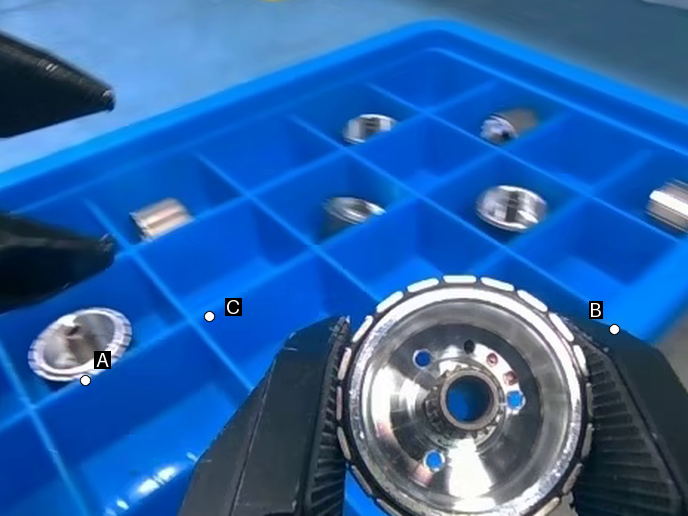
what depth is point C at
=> 23.4 centimeters
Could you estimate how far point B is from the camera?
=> 8.4 centimeters
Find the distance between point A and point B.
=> 18.7 centimeters
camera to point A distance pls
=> 21.2 centimeters
